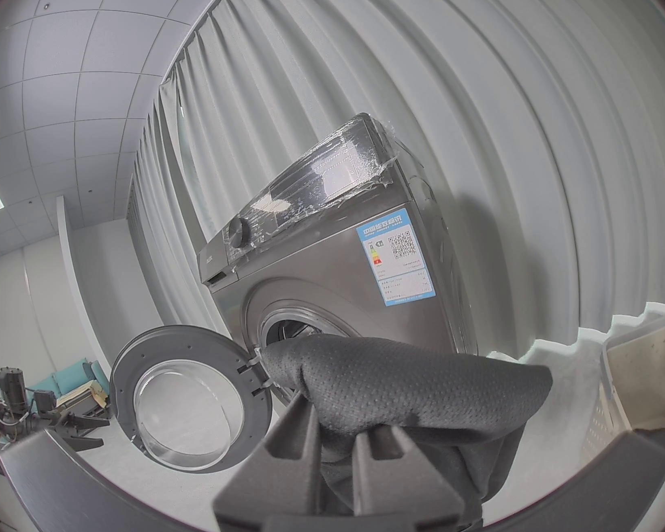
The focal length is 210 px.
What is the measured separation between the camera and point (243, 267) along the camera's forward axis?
0.421 meters

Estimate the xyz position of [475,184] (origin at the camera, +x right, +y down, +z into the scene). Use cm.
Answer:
(47.7, -27.4, 59.5)

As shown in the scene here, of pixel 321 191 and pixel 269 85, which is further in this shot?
pixel 269 85

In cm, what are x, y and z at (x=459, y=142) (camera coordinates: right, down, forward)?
(42.3, -41.0, 57.3)

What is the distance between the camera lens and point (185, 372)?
431 mm

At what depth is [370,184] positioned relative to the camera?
0.746ft

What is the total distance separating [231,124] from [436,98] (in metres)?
1.117

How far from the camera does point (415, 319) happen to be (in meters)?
0.258

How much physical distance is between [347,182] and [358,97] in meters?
0.730

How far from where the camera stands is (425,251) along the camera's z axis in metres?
0.231

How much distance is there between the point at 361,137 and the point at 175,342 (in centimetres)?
58.4

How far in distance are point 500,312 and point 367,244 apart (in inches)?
29.60

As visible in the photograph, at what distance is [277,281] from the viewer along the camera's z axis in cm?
39.1

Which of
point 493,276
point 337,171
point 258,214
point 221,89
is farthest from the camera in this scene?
point 221,89

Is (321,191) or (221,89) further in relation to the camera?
(221,89)

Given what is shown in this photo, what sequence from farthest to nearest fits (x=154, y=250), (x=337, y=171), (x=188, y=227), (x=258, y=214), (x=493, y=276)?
(x=154, y=250), (x=188, y=227), (x=493, y=276), (x=258, y=214), (x=337, y=171)

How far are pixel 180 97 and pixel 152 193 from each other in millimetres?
937

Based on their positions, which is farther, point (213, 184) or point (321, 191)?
point (213, 184)

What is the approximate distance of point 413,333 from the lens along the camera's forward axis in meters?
0.265

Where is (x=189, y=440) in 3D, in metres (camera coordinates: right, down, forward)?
(-0.399, 0.485, 0.404)

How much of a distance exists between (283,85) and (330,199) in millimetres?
1038

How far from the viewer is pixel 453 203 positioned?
699mm

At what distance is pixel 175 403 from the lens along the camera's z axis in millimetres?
406
